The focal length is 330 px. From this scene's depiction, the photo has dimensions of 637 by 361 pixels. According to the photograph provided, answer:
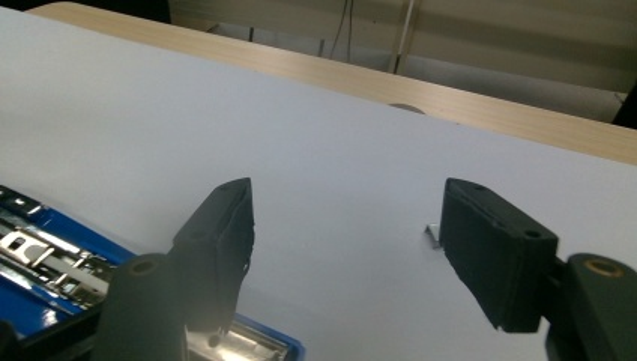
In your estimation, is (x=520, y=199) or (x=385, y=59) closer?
(x=520, y=199)

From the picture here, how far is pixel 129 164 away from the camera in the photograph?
22.7 cm

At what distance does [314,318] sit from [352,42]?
134.7cm

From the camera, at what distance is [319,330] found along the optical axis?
0.516ft

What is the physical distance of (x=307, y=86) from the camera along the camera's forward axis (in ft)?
1.026

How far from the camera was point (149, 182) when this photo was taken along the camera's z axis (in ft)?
0.711

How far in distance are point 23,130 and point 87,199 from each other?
103mm

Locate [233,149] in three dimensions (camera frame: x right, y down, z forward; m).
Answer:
(-0.063, -0.023, 0.245)

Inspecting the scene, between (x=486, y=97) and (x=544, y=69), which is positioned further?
(x=544, y=69)

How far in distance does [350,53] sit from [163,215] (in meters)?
1.334

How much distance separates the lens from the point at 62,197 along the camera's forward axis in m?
0.204

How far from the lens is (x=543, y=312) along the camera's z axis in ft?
0.227

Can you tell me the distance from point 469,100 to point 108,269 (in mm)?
356

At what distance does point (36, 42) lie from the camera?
1.129 feet

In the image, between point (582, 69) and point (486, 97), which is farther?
point (582, 69)

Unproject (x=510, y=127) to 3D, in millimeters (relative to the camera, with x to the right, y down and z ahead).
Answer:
(190, -52, 321)

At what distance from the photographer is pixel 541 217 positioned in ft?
0.707
